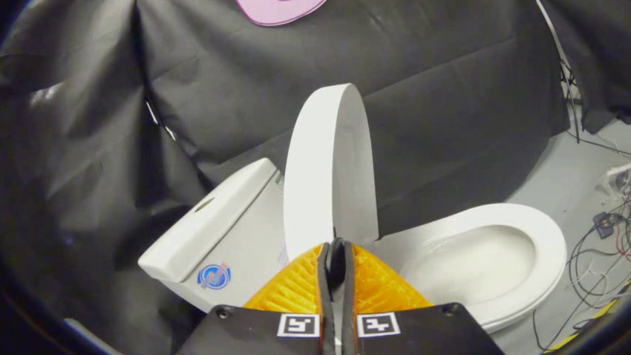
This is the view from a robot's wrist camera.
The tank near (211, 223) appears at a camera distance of 31.6 cm.
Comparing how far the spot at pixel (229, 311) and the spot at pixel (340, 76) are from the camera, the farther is the spot at pixel (340, 76).
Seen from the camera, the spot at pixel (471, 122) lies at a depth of 61.9 cm.
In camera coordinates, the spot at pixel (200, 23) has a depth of 51.7 cm.
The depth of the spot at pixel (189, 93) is 61.0 cm.
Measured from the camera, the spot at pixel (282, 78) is 59.9 cm away.
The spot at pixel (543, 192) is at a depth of 63.2 cm.
